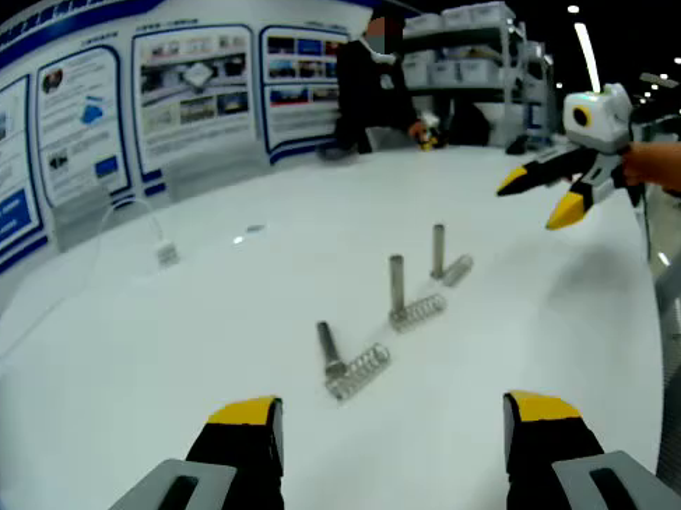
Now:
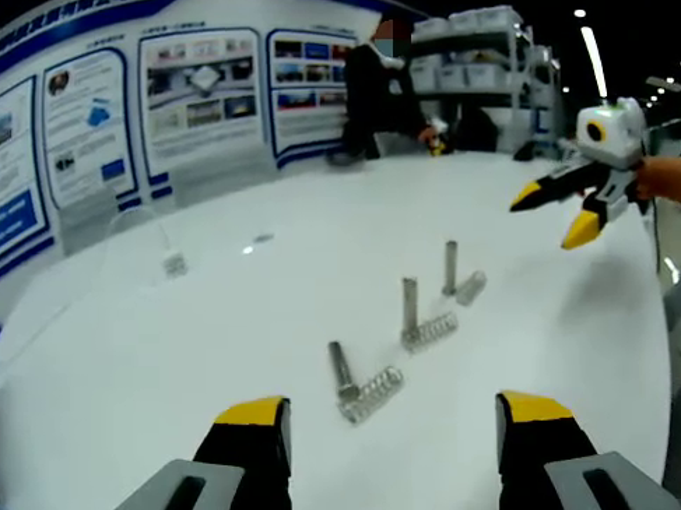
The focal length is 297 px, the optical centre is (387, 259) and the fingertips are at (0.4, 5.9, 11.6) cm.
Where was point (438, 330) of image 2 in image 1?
[425, 310]
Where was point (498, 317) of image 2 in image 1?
[486, 299]
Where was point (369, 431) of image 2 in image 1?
[356, 408]
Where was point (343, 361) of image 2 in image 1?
[331, 340]
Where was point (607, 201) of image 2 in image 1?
[593, 184]
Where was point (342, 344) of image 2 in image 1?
[330, 324]
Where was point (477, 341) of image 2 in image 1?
[465, 322]
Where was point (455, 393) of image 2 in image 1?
[443, 371]
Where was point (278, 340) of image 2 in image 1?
[268, 323]
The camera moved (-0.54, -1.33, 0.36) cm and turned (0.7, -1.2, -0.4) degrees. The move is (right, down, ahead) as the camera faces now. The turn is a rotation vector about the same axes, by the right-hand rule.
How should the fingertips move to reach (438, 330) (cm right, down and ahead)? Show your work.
In image 1: (425, 310)
Lens distortion: small
Without the rotation = (425, 310) rotated by (-0.7, 1.2, 0.4) degrees = (431, 314)
Shift in y = 314 - 330 = -16 px
Pixels from centre = 314 - 259 = 55 px
Depth = (focal length * move down - pixels from centre * move ahead) / shift = (297 * (-1.33) - 55 * 0.36) / (-16) = (-395.01 - 19.8) / (-16) = -414.81 / (-16) = 25.9 cm
Right of the camera: about 4.6 cm
Down from the camera: about 6.3 cm
Offset = (right, down, depth) - fingertips = (4.6, 6.3, 25.9) - (0.4, 5.9, 11.6) = (4.2, 0.4, 14.3) cm
Would the fingertips close on that exact spot? no
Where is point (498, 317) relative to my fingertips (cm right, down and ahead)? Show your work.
In image 1: (486, 299)
Lens distortion: too large to triangulate
Estimated depth: about 27.2 cm
Right of the camera: about 10.9 cm
Down from the camera: about 5.7 cm
Offset = (right, down, depth) - fingertips = (10.9, 5.7, 27.2) - (0.4, 5.9, 11.6) = (10.5, -0.2, 15.6) cm
Would the fingertips close on that exact spot? no
